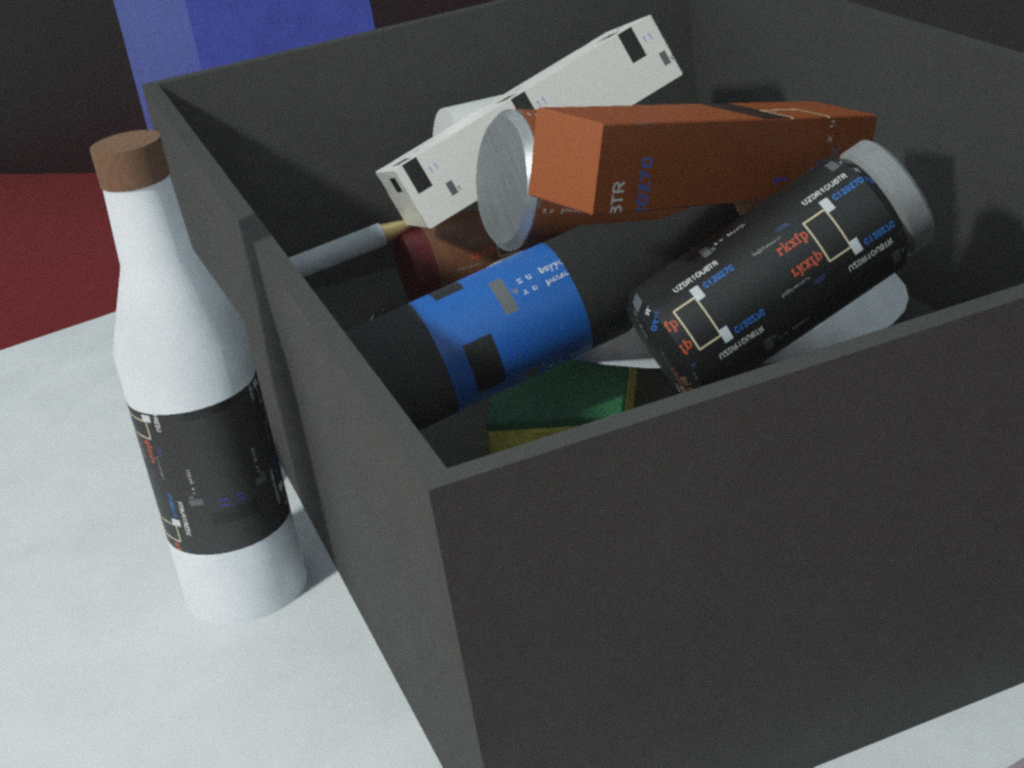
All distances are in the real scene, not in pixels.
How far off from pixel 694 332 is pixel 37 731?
345 mm

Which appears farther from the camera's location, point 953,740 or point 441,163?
point 441,163

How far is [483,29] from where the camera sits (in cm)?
103.6

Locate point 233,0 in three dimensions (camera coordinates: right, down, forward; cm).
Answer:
(-46.6, -64.1, 251.4)

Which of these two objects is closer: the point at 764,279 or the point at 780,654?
the point at 780,654

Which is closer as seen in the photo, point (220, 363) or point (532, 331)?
point (220, 363)

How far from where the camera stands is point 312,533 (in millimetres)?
779

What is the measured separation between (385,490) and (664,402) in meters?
0.111

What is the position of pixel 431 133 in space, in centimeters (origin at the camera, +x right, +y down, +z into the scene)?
(-5.6, -17.5, 105.1)

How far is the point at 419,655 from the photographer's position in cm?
57.6

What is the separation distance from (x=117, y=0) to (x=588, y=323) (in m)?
2.355

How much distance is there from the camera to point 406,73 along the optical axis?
3.373 ft

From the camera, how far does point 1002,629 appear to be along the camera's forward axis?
1.912 feet

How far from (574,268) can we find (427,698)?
244 millimetres

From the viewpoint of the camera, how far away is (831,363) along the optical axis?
1.648ft

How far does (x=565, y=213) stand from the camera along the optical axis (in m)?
0.770

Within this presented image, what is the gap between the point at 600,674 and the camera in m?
0.518

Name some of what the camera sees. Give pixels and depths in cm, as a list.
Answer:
- box (569, 82): 87.1 cm
- jar (782, 267): 69.6 cm
